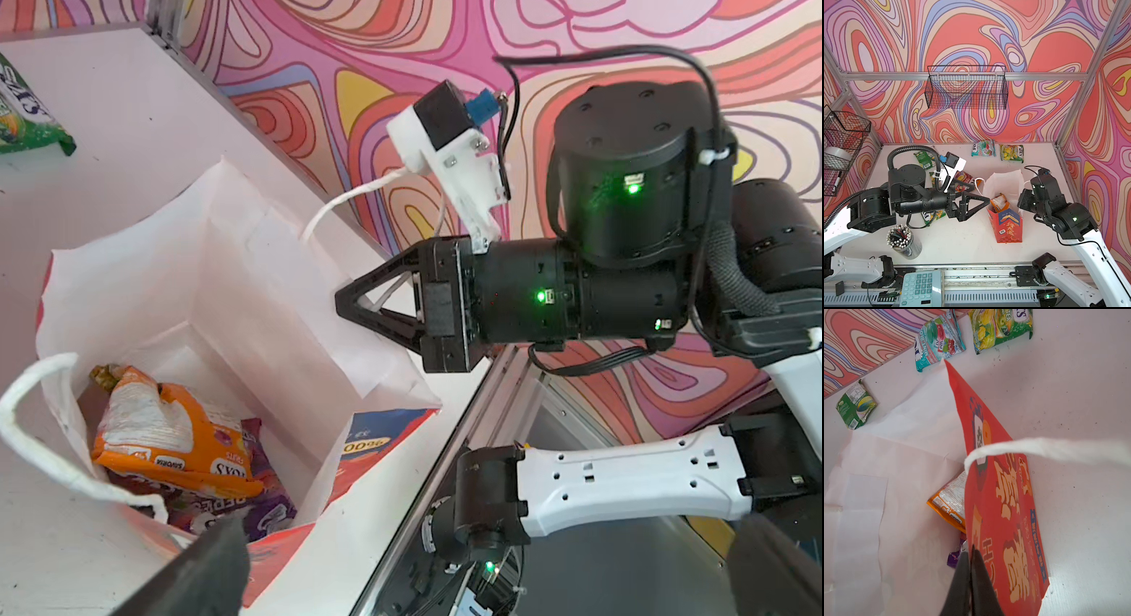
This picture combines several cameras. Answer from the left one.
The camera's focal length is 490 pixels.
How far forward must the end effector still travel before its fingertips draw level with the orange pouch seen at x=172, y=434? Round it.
Depth-wise, along the approach, the orange pouch seen at x=172, y=434 lies in front of the fingers by 0.21 m.
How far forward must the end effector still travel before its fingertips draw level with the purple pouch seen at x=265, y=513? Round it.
Depth-wise, along the approach, the purple pouch seen at x=265, y=513 lies in front of the fingers by 0.21 m.
